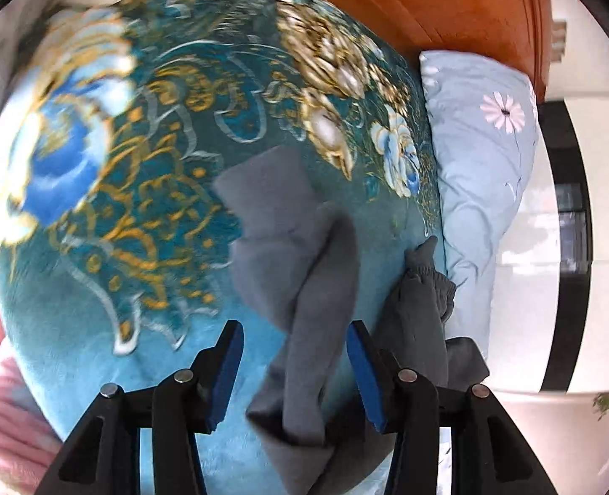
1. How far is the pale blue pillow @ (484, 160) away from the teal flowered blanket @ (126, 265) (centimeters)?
It's about 76.6 cm.
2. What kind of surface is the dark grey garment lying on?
It is lying on a bed with a patterned cover.
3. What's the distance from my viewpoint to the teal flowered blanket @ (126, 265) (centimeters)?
Close to 14.1 cm.
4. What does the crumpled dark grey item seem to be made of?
It seems to be made of soft fabric.
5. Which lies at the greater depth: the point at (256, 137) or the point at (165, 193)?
Probably the point at (256, 137).
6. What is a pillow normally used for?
It is normally used to support the head while resting or sleeping.
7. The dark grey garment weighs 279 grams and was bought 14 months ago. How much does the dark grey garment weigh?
The dark grey garment weighs 279 grams.
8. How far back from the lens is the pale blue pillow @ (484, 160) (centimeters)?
Roughly 54.5 cm from the viewpoint.
